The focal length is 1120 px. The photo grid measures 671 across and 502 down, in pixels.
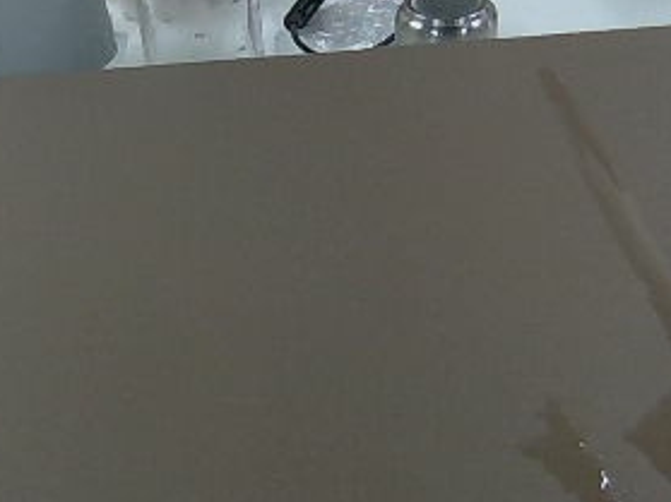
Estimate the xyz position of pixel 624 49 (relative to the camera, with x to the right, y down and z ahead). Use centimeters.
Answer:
(11.8, -8.3, 47.0)

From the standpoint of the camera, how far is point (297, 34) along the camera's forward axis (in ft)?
2.252

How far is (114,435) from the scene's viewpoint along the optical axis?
304 mm

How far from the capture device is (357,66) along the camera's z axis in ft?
1.543

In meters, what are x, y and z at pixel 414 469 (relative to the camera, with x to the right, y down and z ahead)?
(0.020, 0.057, 0.290)

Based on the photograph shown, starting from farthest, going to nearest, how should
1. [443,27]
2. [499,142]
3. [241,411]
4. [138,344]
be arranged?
[443,27] > [499,142] > [138,344] > [241,411]

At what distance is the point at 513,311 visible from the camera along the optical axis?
34.0cm

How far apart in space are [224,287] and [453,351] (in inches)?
3.04

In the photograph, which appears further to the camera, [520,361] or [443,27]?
[443,27]

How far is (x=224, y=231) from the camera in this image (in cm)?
37.9

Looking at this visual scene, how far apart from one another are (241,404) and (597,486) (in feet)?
0.320

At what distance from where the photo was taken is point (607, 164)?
0.401 m

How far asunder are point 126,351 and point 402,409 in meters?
0.085

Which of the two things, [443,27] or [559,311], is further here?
[443,27]

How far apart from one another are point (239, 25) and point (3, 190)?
6.85 inches

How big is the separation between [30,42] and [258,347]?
0.809 ft

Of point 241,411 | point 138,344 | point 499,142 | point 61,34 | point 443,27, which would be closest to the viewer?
point 241,411

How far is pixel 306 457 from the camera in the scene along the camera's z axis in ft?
0.968

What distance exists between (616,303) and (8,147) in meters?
0.236

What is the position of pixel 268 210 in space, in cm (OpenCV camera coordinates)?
(-2.4, -1.4, 38.9)

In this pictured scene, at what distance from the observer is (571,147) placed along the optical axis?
411 mm

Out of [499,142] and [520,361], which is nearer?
[520,361]

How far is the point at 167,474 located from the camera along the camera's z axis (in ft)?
0.958
